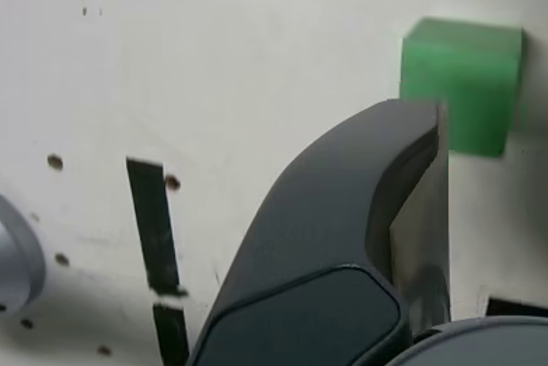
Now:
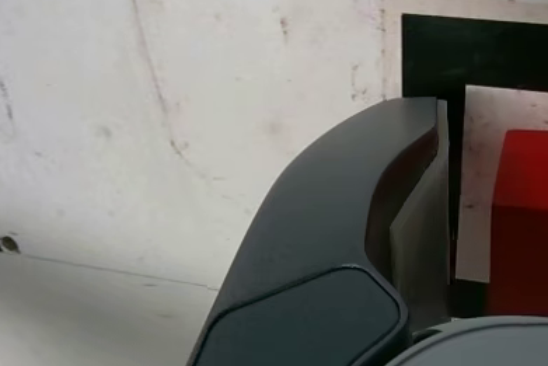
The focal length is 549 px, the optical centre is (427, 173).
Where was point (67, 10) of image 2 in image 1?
hidden
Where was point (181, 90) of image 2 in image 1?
hidden
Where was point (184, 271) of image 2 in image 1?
out of view
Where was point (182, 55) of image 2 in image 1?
hidden
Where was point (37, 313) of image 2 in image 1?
out of view
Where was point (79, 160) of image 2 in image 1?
hidden
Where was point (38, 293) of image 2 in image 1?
out of view
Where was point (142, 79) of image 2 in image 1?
hidden
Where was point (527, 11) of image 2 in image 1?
out of view
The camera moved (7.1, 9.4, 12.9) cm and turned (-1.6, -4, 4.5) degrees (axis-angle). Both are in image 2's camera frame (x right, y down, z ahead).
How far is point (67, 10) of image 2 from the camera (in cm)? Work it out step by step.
Same point in image 1: hidden, so can't triangulate
Depth ≈ 16.2 cm
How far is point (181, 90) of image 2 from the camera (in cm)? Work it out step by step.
Same point in image 1: hidden, so can't triangulate
Depth ≈ 16.9 cm
